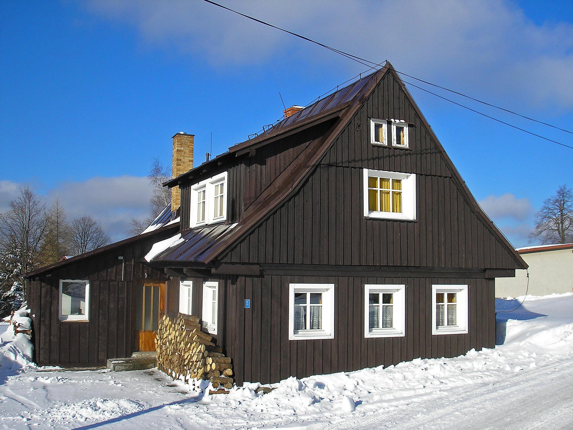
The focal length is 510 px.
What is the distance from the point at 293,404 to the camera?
966 cm

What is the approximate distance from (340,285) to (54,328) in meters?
8.49

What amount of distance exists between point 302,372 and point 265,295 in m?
1.97

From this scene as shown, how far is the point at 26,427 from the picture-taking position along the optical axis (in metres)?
8.43

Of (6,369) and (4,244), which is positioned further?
(4,244)

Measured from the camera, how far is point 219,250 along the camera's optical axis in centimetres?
1057

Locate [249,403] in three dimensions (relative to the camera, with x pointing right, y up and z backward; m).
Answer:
(-0.72, -3.61, -9.85)

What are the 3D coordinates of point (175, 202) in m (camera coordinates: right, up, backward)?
(-4.28, 0.49, -19.78)

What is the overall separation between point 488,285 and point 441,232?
2.29m

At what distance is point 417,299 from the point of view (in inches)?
526

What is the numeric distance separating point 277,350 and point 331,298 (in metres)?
1.80

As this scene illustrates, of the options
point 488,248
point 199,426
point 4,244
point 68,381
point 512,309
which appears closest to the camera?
point 199,426

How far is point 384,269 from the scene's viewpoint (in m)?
13.0

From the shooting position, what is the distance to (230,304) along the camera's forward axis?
11367 mm

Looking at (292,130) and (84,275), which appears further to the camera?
(84,275)

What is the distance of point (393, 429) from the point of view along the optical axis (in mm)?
8148

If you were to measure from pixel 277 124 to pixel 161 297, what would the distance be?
22.2 feet

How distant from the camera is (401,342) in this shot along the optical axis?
13.0 meters

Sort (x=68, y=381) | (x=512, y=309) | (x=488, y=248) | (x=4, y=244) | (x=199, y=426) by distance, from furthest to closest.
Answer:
(x=4, y=244)
(x=512, y=309)
(x=488, y=248)
(x=68, y=381)
(x=199, y=426)

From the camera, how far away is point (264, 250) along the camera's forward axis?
446 inches

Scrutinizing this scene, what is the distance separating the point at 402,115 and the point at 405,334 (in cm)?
579

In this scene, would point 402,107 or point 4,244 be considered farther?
point 4,244

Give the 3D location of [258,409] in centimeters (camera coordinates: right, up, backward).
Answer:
(-51, -357, -940)
